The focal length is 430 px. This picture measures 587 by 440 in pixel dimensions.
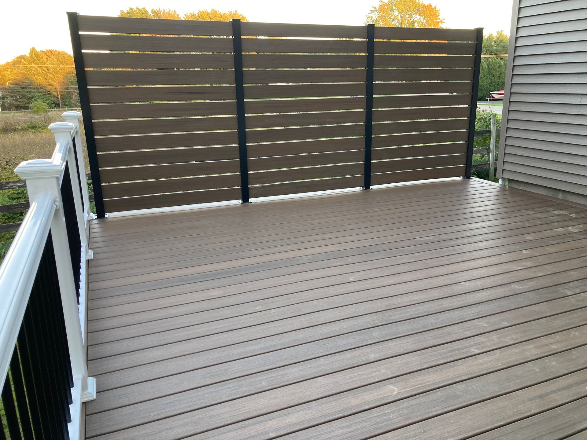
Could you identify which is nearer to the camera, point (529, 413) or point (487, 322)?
point (529, 413)

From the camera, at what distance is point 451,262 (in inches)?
112

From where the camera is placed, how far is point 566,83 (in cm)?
415

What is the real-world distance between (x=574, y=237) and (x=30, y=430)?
358 centimetres

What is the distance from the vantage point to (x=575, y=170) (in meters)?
4.14

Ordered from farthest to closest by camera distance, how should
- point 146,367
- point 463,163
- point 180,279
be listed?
point 463,163, point 180,279, point 146,367

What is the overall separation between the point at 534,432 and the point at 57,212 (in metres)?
1.76

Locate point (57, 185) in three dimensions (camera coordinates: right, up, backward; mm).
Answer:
(-750, 108, -1376)

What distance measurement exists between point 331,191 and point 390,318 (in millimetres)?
2772

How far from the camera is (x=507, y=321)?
2139mm

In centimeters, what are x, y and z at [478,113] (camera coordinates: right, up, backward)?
(360, 206, -841)

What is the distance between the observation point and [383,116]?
15.9ft

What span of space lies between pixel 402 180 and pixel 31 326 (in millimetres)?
4618

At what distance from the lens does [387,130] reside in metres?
4.90

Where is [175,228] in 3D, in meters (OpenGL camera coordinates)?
(-1.01, -0.07, -3.71)

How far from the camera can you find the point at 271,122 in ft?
14.4

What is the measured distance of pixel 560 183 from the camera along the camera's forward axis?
4.31m

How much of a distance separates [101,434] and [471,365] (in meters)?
1.45

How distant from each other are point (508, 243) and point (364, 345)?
1787mm

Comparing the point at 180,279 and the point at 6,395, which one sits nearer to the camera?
the point at 6,395

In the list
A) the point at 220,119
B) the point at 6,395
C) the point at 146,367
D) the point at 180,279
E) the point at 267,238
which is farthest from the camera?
the point at 220,119

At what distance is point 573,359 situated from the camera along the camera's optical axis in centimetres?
184

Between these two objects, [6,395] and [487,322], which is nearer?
[6,395]
